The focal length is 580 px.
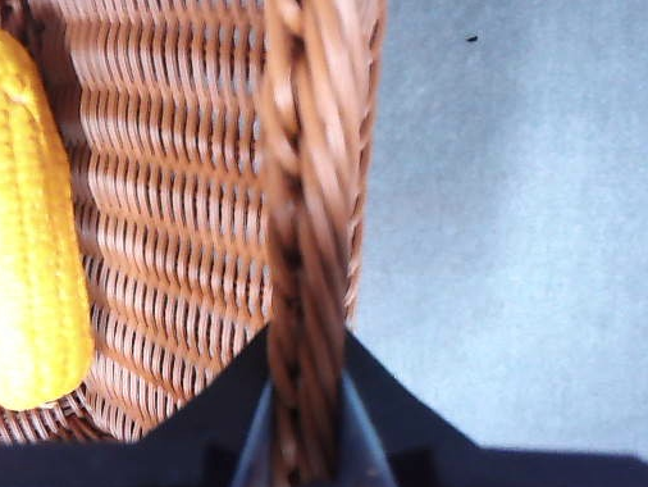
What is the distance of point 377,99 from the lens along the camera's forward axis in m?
0.292

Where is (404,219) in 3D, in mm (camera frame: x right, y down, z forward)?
(42, -13, 304)

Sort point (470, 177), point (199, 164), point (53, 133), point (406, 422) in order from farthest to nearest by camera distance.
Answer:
point (470, 177)
point (53, 133)
point (199, 164)
point (406, 422)

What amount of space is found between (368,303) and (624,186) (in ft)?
0.460

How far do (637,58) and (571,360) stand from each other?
0.154 meters

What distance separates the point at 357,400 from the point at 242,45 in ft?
0.396

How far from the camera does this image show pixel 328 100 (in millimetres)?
91

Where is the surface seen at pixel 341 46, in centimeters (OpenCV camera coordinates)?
(0.3, -3.1, 8.9)

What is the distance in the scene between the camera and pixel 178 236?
19.9 centimetres

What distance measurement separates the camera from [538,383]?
31.4cm

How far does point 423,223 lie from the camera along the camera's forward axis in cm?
30.3

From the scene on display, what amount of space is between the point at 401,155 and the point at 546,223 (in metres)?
0.081

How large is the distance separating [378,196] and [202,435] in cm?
23.1

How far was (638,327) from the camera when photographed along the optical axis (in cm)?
30.1

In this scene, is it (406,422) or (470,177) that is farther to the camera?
(470,177)

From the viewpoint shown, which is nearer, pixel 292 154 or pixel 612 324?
pixel 292 154

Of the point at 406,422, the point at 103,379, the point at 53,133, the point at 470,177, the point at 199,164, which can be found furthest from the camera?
the point at 470,177

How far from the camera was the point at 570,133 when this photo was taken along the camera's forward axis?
0.285 m

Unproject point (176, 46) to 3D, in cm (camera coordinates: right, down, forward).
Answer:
(-4.8, -6.4, 18.5)

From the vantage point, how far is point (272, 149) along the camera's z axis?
0.317ft

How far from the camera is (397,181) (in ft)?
0.984

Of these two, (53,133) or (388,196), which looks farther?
(388,196)

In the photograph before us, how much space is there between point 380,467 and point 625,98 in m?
0.269
